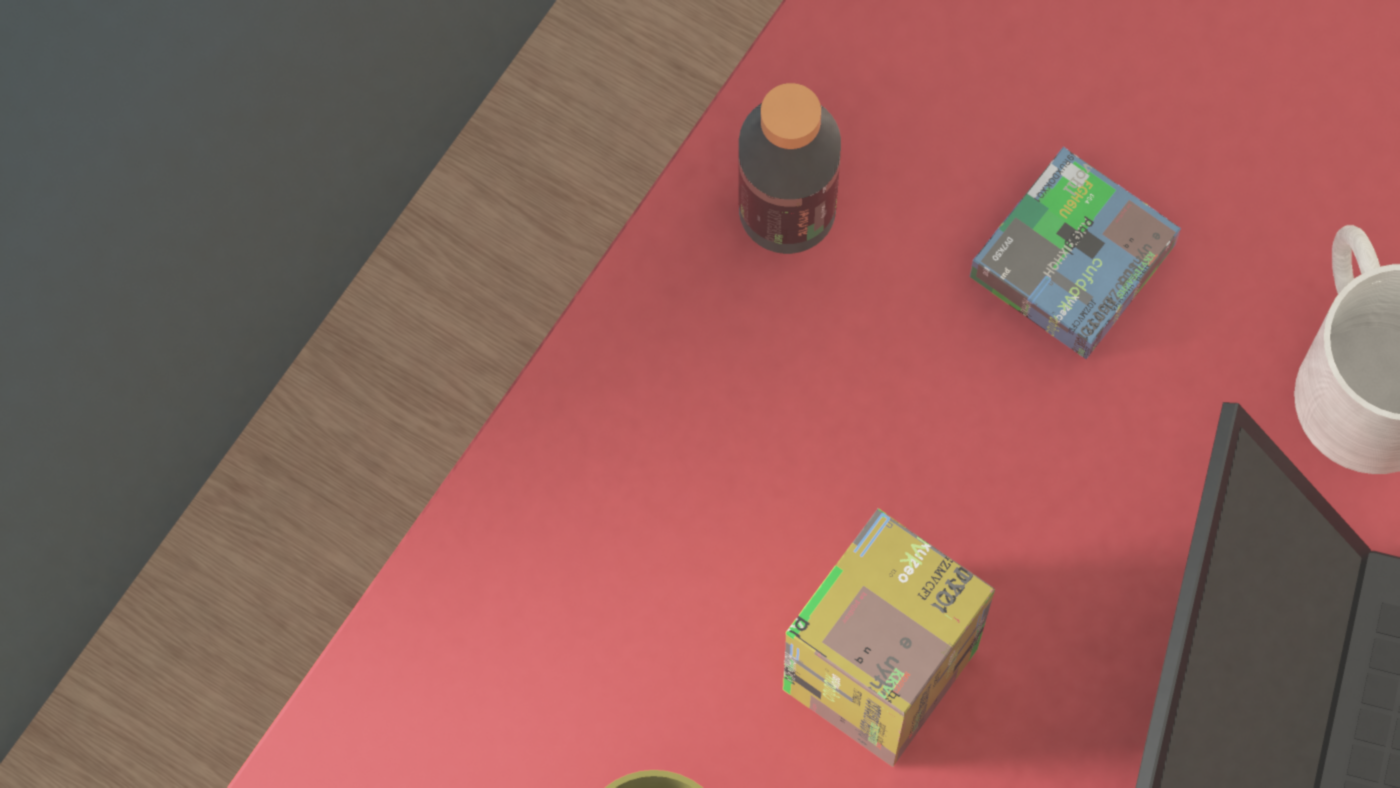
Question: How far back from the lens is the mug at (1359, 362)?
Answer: 1.72 metres

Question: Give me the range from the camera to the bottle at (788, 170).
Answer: 1.65 metres

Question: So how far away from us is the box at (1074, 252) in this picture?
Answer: 1.72 metres

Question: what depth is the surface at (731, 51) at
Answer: 2.63 metres

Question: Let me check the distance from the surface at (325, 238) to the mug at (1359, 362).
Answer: 0.97 metres

